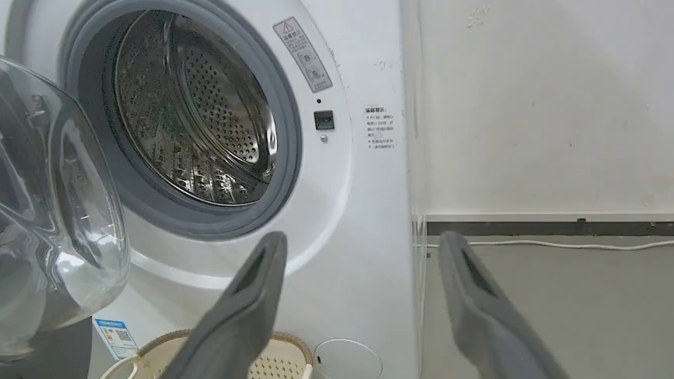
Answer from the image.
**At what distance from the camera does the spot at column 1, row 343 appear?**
295 mm

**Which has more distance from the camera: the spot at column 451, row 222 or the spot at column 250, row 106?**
the spot at column 451, row 222

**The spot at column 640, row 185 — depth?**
884 mm

